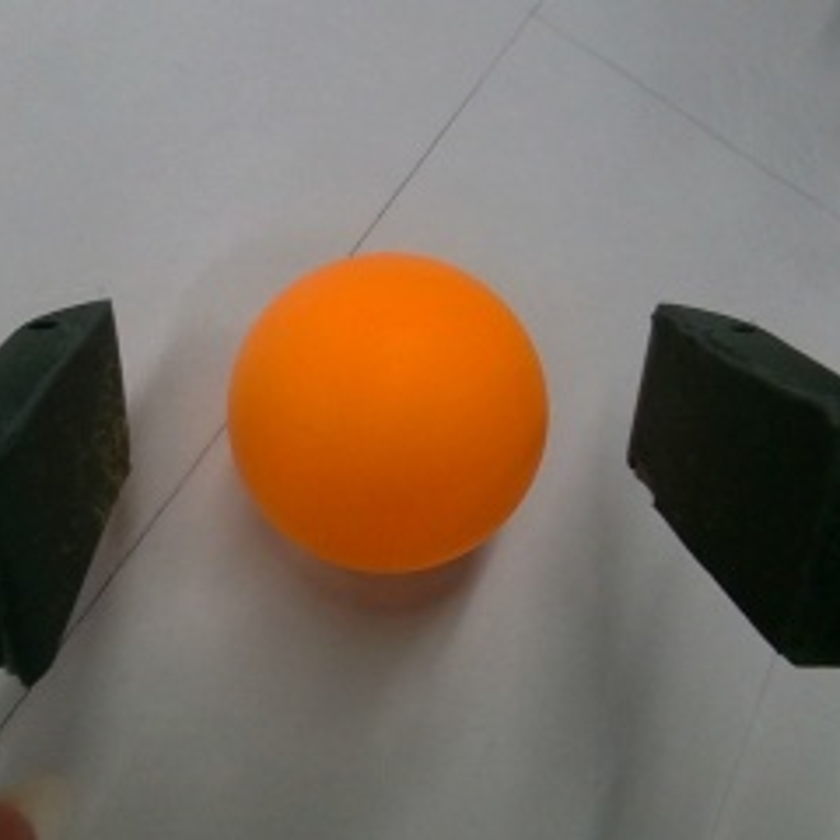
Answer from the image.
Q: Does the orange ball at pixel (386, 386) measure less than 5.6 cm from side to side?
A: Yep.
